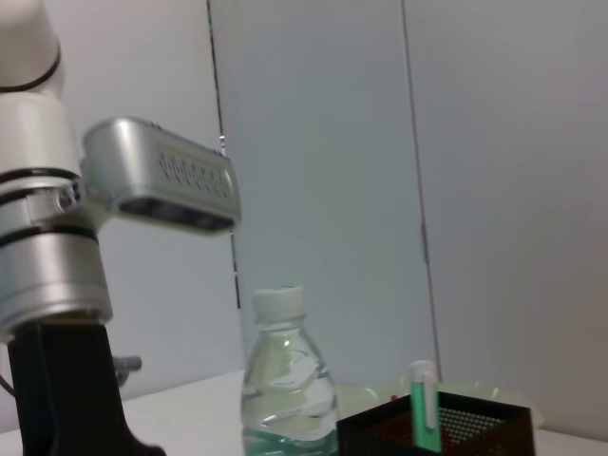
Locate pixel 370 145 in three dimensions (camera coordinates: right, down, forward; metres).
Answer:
(0.075, -0.103, 0.709)

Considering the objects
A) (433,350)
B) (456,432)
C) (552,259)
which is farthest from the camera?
(433,350)

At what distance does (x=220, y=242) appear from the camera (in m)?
0.954

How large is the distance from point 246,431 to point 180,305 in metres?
0.592

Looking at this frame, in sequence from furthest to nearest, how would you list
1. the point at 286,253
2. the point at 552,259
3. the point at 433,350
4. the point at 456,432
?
the point at 286,253 → the point at 433,350 → the point at 552,259 → the point at 456,432

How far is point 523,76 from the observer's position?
0.550m

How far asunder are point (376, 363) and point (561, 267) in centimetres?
27.9

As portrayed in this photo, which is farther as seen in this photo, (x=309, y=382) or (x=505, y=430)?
(x=309, y=382)

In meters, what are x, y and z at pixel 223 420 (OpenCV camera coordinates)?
(-0.104, 0.231, 0.698)

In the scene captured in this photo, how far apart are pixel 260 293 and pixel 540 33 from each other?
0.377 m

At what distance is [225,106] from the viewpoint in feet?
3.124

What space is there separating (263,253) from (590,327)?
50.1 cm

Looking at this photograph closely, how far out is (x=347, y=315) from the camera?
0.767 m

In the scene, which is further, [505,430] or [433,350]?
[433,350]

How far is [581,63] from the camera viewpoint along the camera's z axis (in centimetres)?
50.9

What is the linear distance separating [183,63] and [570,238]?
2.179 feet

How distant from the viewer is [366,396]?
22.01 inches

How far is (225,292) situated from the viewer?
3.123ft

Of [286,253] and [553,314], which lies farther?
[286,253]

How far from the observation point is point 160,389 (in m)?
0.883

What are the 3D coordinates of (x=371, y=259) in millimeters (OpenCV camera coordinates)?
(78, 39, 724)

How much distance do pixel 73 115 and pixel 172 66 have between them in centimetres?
17.7

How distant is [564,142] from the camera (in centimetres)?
52.6
